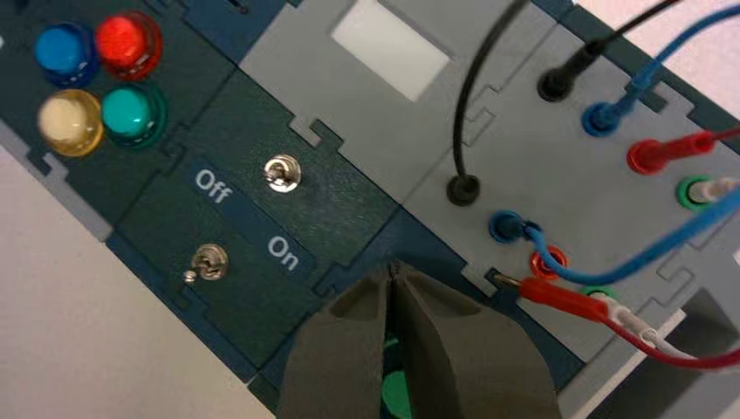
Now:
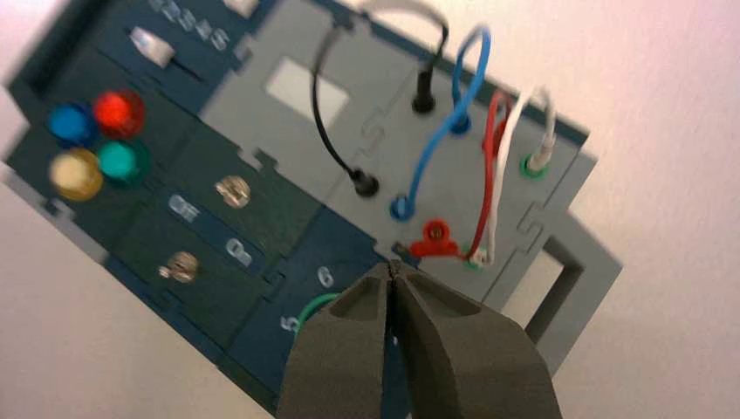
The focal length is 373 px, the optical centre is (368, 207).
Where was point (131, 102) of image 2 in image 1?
[145, 31]
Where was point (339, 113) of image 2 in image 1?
[433, 82]
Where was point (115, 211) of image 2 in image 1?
[122, 177]
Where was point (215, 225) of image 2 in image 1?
[253, 214]
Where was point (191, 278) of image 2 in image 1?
[218, 275]
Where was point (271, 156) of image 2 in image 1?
[336, 132]
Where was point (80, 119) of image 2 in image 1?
[76, 46]
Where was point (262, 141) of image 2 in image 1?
[323, 110]
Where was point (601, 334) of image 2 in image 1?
hidden
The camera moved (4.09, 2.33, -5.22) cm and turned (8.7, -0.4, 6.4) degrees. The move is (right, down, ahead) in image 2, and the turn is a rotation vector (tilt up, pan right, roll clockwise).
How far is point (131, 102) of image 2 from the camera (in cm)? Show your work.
In image 1: (145, 31)
Lens distortion: small
Corrected for the turn = (145, 31) rotated by (-8.7, 0.4, -6.4) degrees = (146, 120)
Shift in y = 120 - 102 = 18 px
Pixels from centre = 120 - 207 = -87 px
Depth = (focal length * move down - pixels from centre * move ahead) / shift = (373 * 2.33 - (-87) * (-5.22)) / 18 = (869.09 - 454.14) / 18 = 414.95 / 18 = 23.1 cm
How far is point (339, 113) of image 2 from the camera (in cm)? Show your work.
In image 1: (433, 82)
Lens distortion: small
Corrected for the turn = (433, 82) rotated by (-8.7, 0.4, -6.4) degrees = (422, 136)
Shift in x = 422 - 339 = 83 px
Pixels from centre = 422 - 368 = 54 px
Depth = (focal length * move right - pixels from centre * move ahead) / shift = (373 * 4.09 - 54 * (-5.22)) / 83 = (1525.57 - (-281.88)) / 83 = 1807.45 / 83 = 21.8 cm
